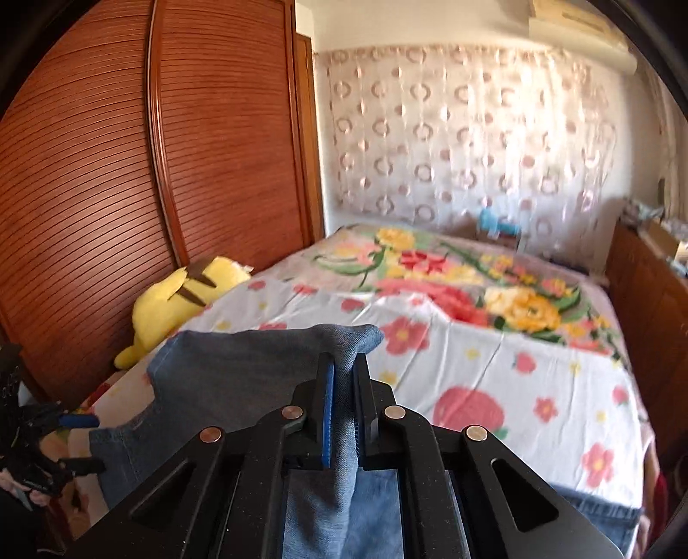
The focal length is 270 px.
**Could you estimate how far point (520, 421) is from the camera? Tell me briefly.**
The depth is 200 mm.

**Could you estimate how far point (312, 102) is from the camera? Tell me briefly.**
The depth is 1628 mm.

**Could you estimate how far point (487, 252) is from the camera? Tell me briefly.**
The depth is 1124 mm.

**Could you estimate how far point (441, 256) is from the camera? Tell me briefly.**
The depth is 1099 mm.

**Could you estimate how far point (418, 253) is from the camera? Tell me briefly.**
The depth is 1123 mm.

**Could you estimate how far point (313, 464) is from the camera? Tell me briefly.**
The depth is 61 mm.

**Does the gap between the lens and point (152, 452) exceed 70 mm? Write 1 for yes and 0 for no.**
1

